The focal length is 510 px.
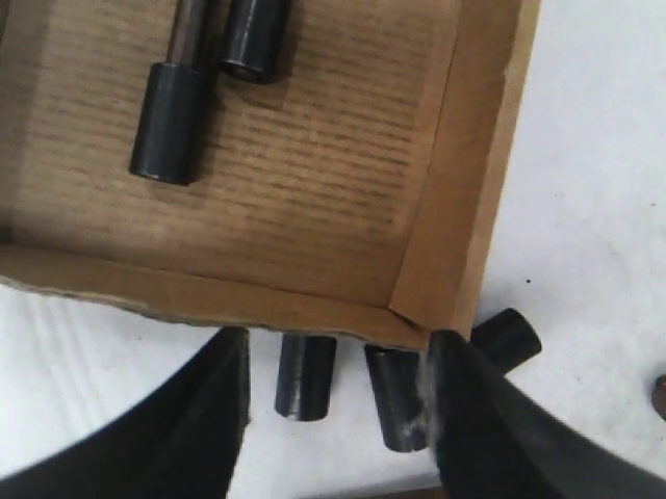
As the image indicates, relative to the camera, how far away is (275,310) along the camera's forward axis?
14.8 cm

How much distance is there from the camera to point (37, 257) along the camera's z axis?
15.3 centimetres

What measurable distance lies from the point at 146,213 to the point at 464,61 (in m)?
0.112

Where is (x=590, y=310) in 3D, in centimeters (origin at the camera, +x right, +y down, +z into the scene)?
(9.5, 3.1, 19.2)

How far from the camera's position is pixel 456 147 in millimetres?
160

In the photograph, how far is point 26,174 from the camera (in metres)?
0.159

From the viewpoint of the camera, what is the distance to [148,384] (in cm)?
16.8

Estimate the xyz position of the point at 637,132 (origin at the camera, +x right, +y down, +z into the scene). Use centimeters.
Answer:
(11.3, -3.5, 19.3)

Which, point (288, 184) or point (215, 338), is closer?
point (215, 338)

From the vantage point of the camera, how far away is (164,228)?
6.54 inches

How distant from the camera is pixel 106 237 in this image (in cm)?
16.3

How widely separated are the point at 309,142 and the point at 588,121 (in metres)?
0.103

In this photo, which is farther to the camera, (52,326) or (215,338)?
(52,326)

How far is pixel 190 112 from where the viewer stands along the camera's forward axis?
15.2cm

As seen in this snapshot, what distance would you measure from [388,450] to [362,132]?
0.366 feet

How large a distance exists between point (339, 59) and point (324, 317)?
86mm

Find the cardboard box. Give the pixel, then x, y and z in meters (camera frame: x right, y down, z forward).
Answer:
[209,296], at (-0.036, 0.020, 0.149)

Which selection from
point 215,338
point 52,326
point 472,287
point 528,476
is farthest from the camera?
point 52,326
